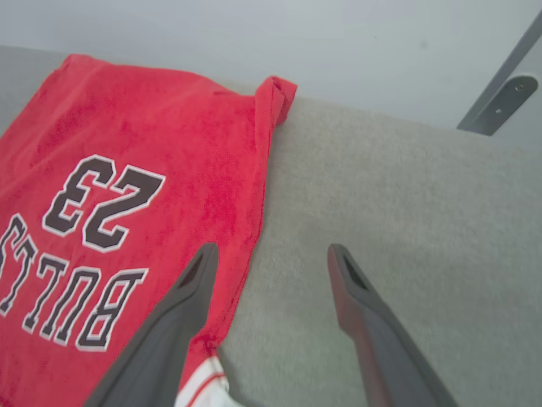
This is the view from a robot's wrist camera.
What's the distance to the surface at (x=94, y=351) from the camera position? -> 8 inches.
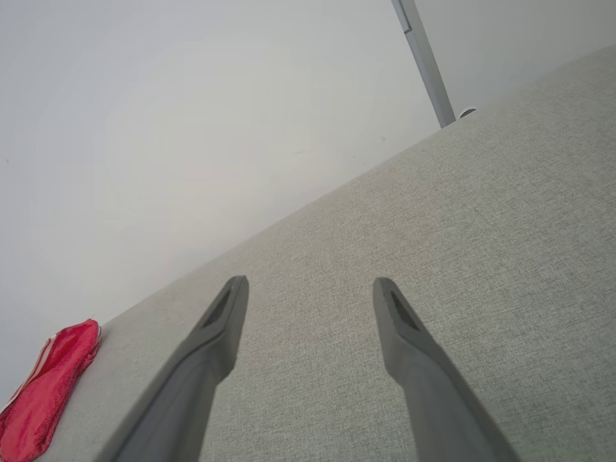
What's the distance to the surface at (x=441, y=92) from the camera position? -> 24 inches.
